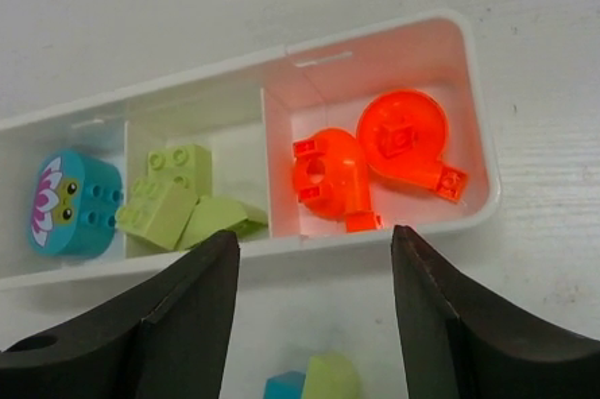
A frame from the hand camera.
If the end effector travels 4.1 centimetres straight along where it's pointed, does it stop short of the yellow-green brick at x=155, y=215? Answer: yes
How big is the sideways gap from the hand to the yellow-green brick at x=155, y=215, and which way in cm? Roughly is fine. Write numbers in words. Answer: left by eight centimetres
